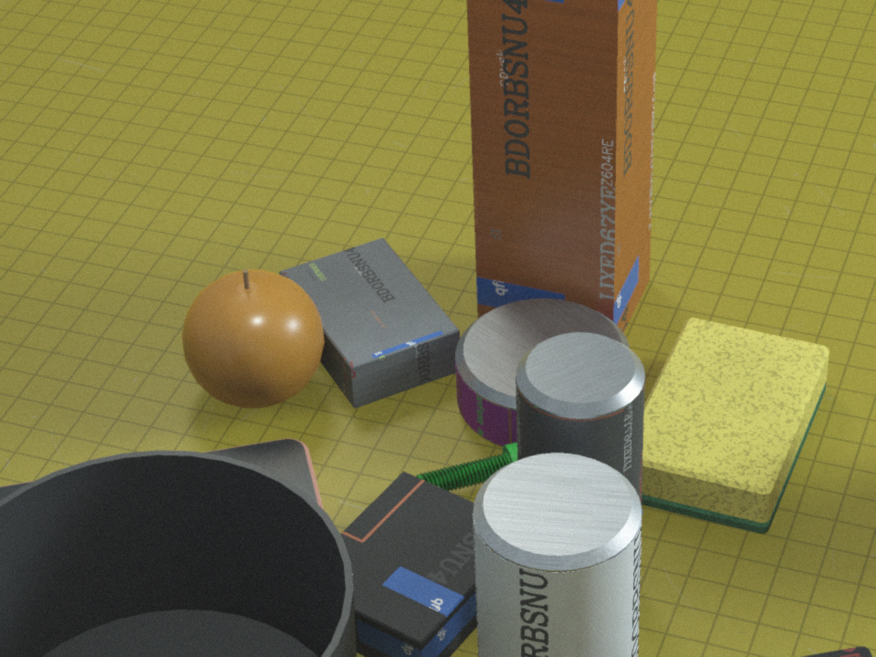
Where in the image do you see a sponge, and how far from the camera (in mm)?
[729, 422], 1049 mm

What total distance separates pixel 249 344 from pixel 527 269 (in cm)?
14.8

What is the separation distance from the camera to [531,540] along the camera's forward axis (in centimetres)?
86.0

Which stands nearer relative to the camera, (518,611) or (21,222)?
(518,611)

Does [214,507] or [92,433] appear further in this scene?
[92,433]

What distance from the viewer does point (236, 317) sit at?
1073 mm

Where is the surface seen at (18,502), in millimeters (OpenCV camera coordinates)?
(-174, 72, 932)

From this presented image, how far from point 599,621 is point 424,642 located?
0.104 meters

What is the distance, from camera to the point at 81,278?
1.200m

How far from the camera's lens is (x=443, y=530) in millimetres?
1001

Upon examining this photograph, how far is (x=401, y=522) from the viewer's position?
100.6cm

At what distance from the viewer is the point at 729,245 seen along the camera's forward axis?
1202 mm

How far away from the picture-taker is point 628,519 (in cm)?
86.7

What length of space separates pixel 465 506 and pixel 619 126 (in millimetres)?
193

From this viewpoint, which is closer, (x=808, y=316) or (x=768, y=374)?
(x=768, y=374)

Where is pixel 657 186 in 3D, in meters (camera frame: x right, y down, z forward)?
(0.122, -0.079, 1.246)

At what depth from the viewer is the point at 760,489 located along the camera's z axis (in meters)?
1.014

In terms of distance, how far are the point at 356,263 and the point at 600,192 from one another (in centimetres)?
15.0
